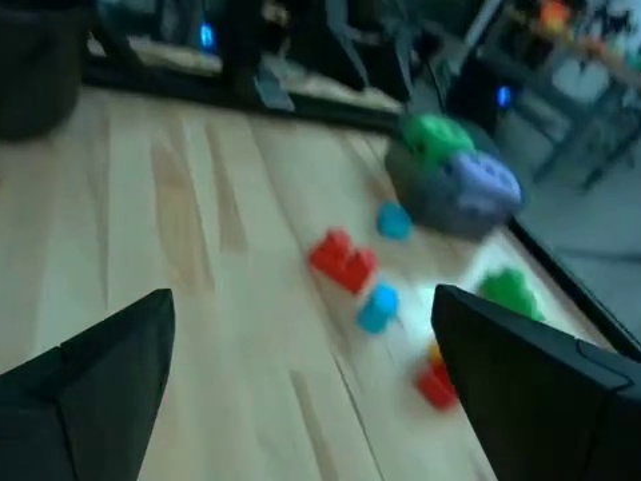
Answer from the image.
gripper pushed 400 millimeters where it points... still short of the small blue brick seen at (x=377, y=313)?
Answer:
No.
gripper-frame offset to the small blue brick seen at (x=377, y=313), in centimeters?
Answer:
right 8.1, down 14.1, forward 23.6
